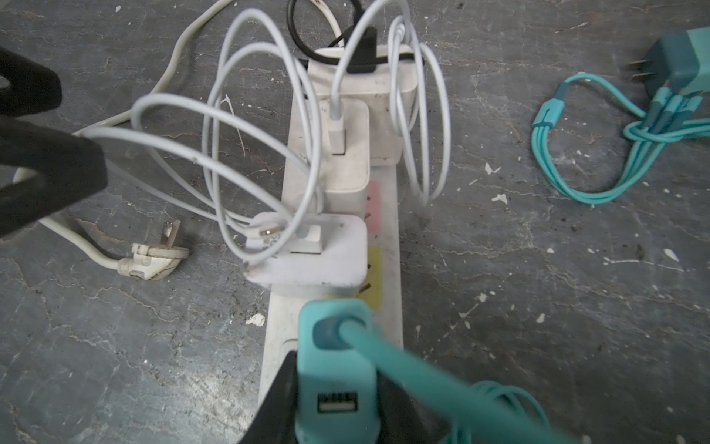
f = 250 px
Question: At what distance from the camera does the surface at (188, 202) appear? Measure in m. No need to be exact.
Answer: 0.21 m

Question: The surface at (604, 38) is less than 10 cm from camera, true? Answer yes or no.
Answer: no

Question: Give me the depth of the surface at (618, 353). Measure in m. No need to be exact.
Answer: 0.15 m

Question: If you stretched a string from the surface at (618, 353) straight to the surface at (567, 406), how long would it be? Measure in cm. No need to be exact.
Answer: 5 cm

